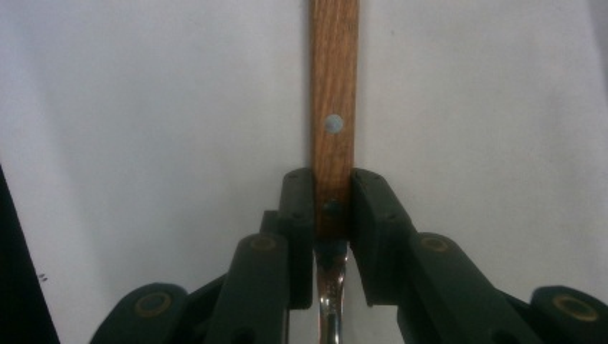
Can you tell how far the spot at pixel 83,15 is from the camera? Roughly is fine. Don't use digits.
Ten centimetres.
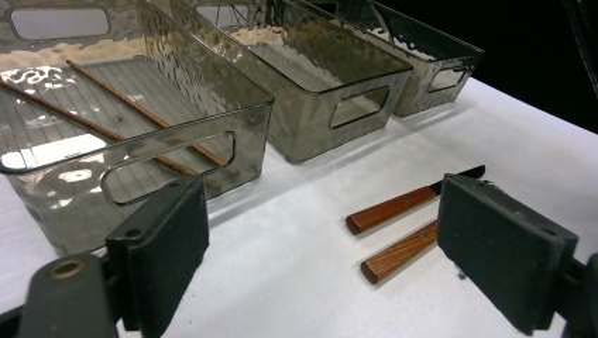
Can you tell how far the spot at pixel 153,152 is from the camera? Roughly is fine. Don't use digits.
Seventeen centimetres.
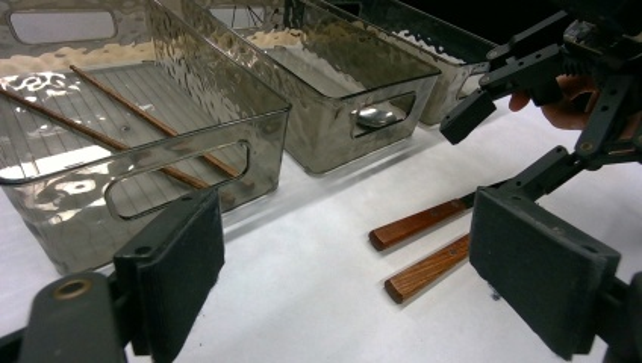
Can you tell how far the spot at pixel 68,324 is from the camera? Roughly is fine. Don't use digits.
Five centimetres.
